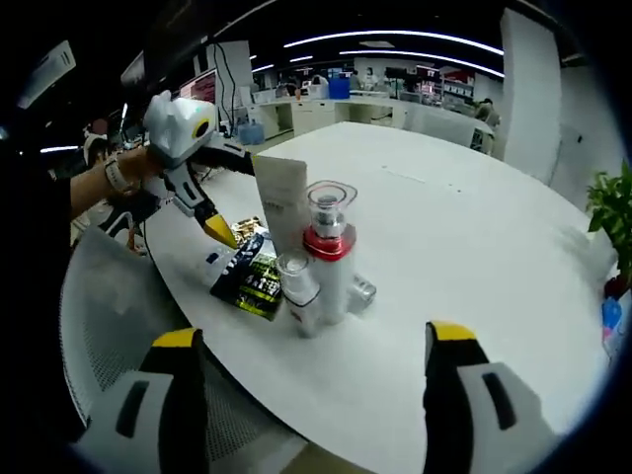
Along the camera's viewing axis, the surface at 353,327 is 9.1 in out.
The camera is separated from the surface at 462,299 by 9.1 in.
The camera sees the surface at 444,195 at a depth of 17.0 in.
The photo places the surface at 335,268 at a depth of 6.6 in.
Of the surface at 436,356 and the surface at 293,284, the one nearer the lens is the surface at 436,356.
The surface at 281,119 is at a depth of 140.1 in.
